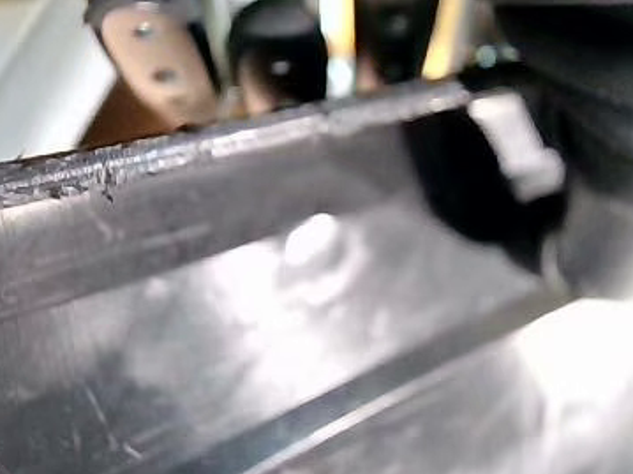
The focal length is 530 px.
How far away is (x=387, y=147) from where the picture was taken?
3.71 inches

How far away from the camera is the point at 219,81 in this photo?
97 millimetres

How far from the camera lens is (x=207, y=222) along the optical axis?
84mm

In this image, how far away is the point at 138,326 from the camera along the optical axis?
8.2cm

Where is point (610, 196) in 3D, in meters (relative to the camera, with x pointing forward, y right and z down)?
(0.073, 0.040, -0.006)

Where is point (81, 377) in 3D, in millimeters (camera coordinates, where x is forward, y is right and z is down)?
(80, -34, 20)

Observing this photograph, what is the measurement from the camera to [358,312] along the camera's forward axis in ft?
0.33

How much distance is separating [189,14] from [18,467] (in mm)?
71

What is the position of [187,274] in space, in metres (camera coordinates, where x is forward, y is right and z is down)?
(0.083, -0.020, 0.005)

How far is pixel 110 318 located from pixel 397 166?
5.4 centimetres

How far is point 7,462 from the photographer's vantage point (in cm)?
7.8

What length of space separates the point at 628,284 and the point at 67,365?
0.09m

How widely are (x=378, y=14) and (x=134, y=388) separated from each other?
0.243 ft

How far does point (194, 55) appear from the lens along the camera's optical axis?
3.46 inches

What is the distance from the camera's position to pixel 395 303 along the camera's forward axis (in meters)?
0.10

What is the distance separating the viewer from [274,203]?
8.5 centimetres
